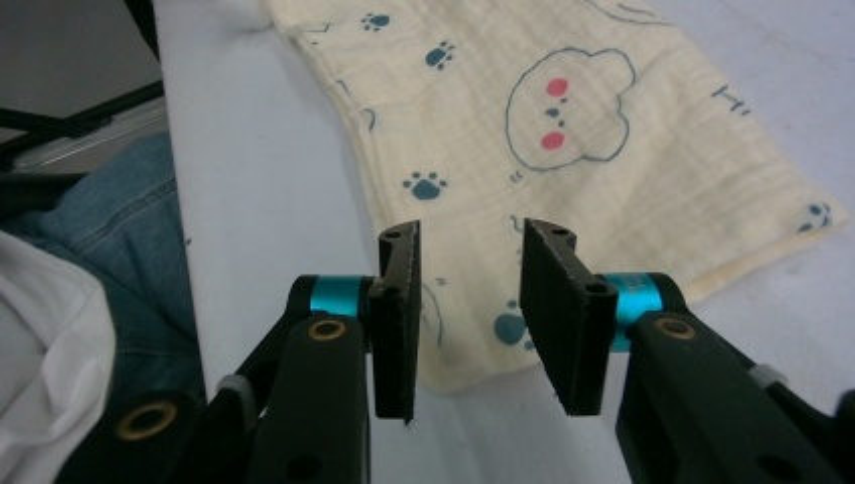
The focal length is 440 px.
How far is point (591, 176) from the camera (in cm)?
16.2
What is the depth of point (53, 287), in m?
0.251
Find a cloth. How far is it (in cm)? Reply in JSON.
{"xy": [539, 109], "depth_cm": 18.2}
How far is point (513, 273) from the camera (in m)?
0.151
